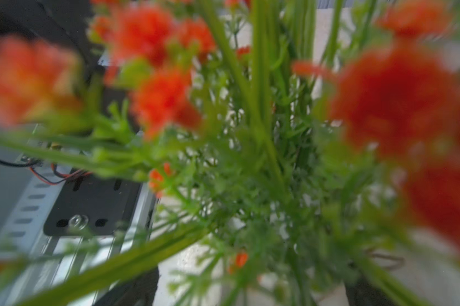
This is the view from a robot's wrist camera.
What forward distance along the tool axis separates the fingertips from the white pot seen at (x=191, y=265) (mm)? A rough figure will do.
33
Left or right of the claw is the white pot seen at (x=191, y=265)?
left
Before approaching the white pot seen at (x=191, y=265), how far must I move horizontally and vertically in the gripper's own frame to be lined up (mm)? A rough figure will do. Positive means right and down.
-49, 53
